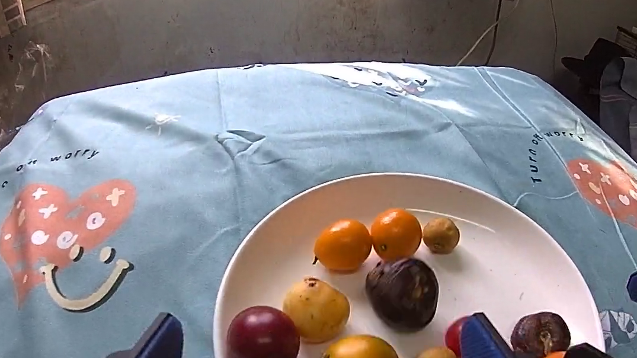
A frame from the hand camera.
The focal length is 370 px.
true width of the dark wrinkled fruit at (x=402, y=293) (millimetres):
43
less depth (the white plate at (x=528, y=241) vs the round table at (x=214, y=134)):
white plate
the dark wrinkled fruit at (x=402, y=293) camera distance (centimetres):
21
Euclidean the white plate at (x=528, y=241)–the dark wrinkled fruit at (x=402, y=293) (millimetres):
129
